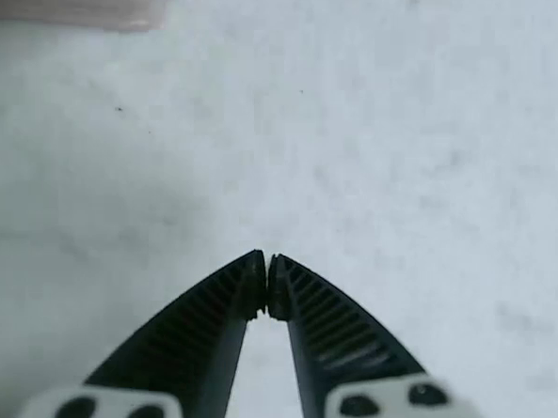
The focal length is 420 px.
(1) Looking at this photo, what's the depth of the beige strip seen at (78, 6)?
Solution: 18.7 cm
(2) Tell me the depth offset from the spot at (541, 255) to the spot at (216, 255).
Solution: -3.2 cm
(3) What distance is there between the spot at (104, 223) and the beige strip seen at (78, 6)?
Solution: 9.6 cm
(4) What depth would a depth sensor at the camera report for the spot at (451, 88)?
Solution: 21.5 cm
